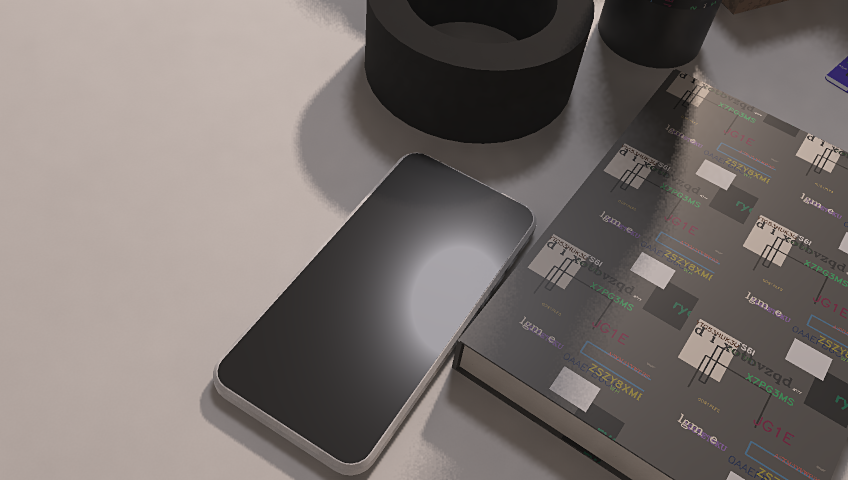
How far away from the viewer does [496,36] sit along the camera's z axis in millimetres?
462

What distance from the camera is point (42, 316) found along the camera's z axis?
33.3 centimetres

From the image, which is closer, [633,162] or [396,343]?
[396,343]

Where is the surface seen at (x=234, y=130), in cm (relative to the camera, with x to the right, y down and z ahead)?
(-9.3, -5.4, 40.3)

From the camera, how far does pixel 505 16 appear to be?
1.500 feet

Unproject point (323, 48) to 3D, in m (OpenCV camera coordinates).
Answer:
(-0.054, -0.103, 0.444)

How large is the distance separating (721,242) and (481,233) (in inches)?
4.09

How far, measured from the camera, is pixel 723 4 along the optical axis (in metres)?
0.50

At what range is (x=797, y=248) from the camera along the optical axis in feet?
1.17

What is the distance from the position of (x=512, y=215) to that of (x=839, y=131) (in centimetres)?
19.8

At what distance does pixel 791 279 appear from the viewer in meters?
0.35

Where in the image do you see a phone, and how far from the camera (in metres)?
(375, 312), 0.338 metres

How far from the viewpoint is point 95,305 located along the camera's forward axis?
0.34 metres

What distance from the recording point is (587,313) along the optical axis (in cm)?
32.8

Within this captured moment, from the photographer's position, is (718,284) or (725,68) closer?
(718,284)

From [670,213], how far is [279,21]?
236mm

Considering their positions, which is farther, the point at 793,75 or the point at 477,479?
the point at 793,75

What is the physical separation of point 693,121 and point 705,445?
0.556 ft
